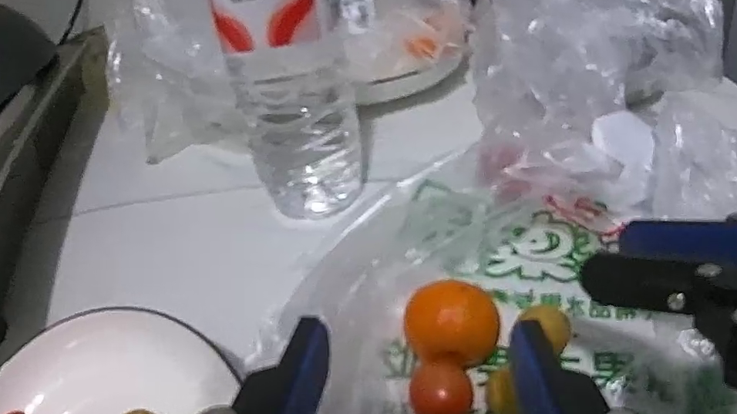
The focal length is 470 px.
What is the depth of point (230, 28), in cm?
20.1
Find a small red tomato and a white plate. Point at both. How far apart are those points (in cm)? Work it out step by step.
Small red tomato: at (442, 395), depth ≈ 16.9 cm
White plate: at (99, 364), depth ≈ 18.7 cm
Gap in the image plane ≈ 16.6 cm
Depth gap = 18.7 - 16.9 = 1.8 cm
Total distance = √(gap in the image plane² + depth gap²) = √(16.6² + 1.8²) = 16.7 cm
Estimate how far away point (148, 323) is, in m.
0.189
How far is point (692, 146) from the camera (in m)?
0.247
